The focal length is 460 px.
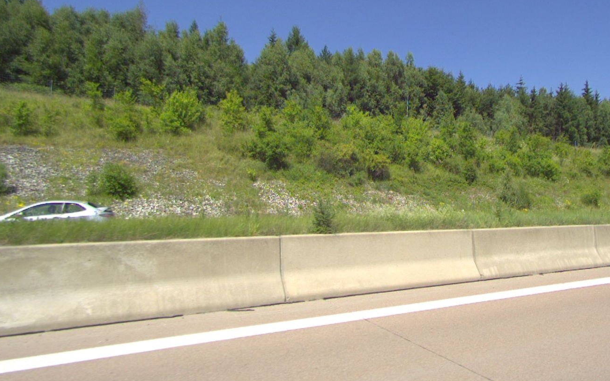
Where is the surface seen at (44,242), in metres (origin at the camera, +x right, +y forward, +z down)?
(-2.73, 5.19, 0.53)

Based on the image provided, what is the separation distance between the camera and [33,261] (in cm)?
506

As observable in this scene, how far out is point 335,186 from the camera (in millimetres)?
36194

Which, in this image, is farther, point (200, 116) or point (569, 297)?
point (200, 116)

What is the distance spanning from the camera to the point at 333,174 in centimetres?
3785

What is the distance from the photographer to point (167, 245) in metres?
5.65

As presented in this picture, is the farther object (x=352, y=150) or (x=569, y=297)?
(x=352, y=150)

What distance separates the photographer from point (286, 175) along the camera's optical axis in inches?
1413

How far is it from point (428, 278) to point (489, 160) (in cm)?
4366

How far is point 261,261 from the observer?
6053 millimetres

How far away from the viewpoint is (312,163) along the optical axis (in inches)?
1498

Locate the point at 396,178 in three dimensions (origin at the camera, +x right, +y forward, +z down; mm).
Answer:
(8062, 39949, -1002)

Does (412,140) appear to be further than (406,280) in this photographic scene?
Yes

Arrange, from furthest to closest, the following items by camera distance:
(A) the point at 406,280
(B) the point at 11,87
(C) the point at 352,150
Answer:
1. (B) the point at 11,87
2. (C) the point at 352,150
3. (A) the point at 406,280

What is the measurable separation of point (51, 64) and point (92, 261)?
2166 inches

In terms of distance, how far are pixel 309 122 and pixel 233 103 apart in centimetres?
749

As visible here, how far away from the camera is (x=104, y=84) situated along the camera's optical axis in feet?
174

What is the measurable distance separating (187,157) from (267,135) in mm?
6141

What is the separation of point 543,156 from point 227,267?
5311 cm

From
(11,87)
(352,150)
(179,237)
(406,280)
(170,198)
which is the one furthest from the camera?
(11,87)

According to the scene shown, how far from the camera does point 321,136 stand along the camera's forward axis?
135 feet

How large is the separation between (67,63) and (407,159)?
38577 millimetres

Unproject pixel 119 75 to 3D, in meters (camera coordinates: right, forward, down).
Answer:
(-20.50, 53.76, -12.41)
